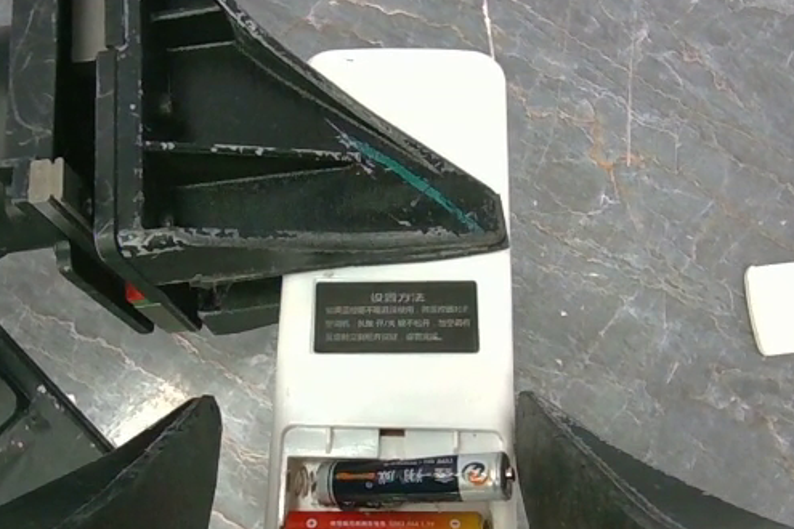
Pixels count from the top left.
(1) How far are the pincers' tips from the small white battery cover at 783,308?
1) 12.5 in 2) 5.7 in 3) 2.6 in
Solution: 1) 12.5 in
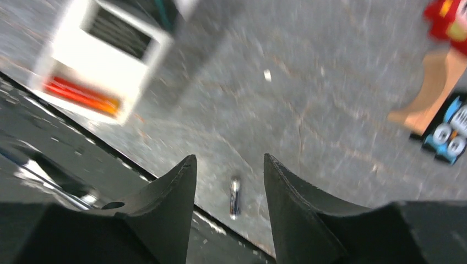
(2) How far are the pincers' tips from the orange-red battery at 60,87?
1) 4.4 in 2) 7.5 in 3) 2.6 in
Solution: 1) 4.4 in
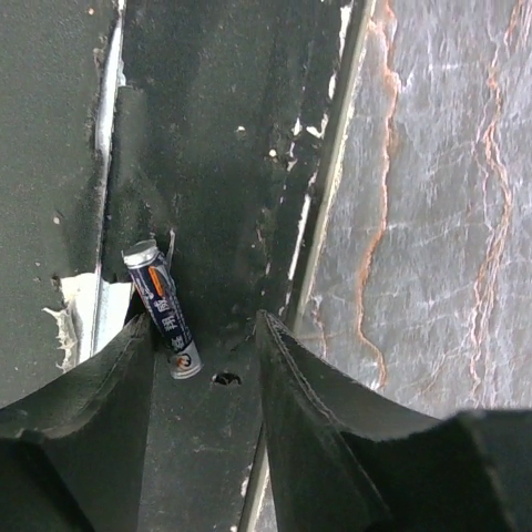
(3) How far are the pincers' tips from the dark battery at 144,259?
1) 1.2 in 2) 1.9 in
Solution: 1) 1.2 in
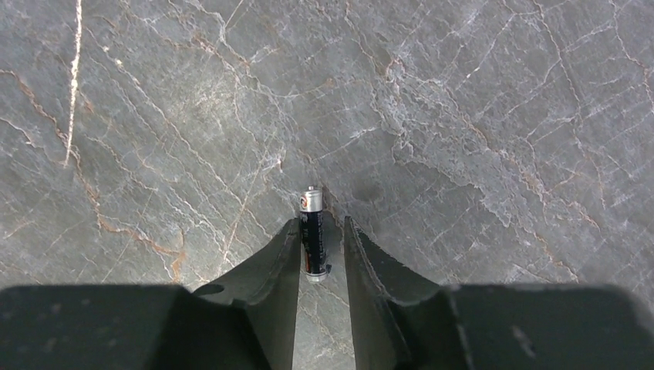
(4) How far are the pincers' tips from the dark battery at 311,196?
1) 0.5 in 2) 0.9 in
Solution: 1) 0.5 in
